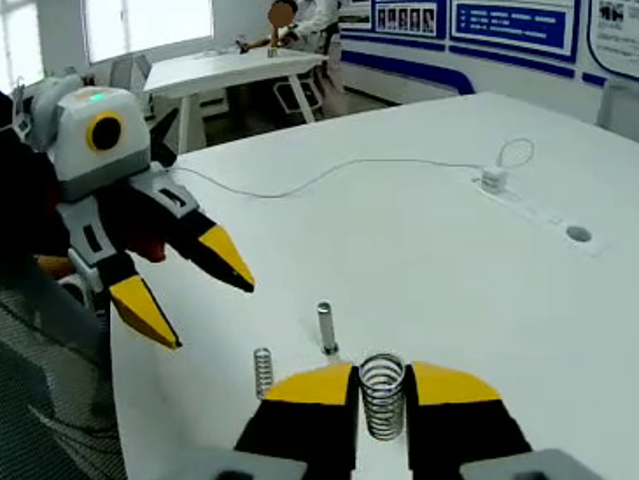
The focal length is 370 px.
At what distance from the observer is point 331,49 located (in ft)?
8.256

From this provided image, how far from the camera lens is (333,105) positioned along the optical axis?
2743 millimetres

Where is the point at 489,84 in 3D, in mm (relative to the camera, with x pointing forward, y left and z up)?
(2424, -1282, 1179)

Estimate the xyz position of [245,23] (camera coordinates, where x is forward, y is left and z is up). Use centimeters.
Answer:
(408.5, 105.0, 269.8)

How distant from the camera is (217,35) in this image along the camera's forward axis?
4.045m

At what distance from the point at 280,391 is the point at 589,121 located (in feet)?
8.186

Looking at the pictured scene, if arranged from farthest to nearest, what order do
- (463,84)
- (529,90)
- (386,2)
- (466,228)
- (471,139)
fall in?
1. (386,2)
2. (463,84)
3. (529,90)
4. (471,139)
5. (466,228)

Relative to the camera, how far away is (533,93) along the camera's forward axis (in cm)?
208.9

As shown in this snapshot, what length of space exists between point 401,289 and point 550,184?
0.386 m

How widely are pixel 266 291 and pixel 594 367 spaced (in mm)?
355

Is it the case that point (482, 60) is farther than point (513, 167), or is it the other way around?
point (482, 60)

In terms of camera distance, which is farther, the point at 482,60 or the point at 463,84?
the point at 463,84

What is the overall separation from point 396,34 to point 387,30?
0.159 meters

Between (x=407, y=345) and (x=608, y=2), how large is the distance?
7.454ft

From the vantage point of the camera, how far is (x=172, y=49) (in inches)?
153.72

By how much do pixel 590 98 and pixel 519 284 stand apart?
213.0 cm

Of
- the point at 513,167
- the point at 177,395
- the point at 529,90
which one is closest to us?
the point at 177,395

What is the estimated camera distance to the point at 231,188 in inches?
25.54

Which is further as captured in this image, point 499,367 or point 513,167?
point 513,167

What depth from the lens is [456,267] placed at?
42.0 centimetres

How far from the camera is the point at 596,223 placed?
17.56 inches

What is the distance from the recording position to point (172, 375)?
0.326 m

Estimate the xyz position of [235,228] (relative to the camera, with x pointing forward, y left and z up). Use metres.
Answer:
(0.537, 0.125, 0.015)
